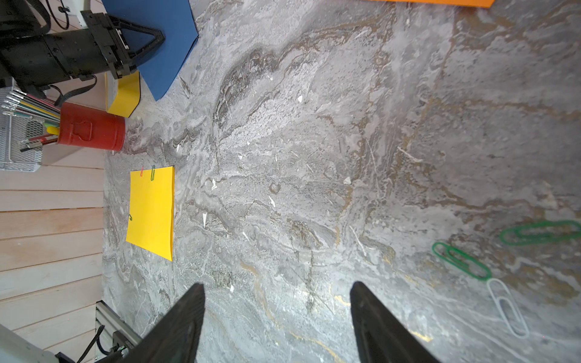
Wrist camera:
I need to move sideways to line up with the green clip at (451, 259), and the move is 11 centimeters right.
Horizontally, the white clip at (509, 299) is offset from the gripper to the right.
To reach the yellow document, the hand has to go left.
